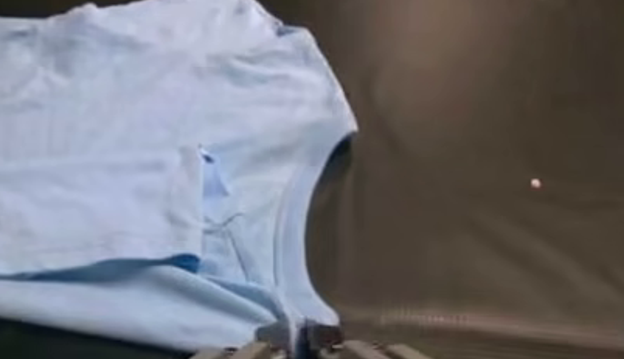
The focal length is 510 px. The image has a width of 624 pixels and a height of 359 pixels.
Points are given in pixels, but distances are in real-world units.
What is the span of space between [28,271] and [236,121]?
0.143 meters

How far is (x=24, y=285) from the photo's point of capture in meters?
0.244

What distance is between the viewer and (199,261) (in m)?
0.250

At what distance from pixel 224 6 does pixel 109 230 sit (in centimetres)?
25.9

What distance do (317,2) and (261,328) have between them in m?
0.351

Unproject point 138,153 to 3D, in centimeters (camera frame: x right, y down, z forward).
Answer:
(-10.1, -1.5, 29.0)

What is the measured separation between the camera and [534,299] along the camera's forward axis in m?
0.256

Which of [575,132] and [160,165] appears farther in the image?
[575,132]

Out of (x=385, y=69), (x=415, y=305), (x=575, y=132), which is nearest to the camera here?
(x=415, y=305)

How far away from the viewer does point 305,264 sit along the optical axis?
0.267 m

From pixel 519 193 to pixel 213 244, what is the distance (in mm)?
182

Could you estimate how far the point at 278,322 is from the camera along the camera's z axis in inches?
9.38

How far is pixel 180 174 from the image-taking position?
0.278m

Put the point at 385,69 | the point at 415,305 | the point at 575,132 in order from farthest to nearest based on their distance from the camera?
the point at 385,69
the point at 575,132
the point at 415,305

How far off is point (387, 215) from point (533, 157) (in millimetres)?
109

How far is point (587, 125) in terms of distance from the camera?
1.178 feet

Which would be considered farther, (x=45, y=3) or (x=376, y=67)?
(x=45, y=3)

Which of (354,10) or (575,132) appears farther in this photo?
(354,10)

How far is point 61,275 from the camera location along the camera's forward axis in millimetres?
245

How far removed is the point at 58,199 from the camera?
0.889 feet

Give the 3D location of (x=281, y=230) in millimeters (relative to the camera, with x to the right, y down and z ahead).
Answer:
(-17, 27, 271)

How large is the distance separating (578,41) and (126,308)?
0.406 meters

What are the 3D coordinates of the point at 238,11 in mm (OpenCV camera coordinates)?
(-64, -142, 441)
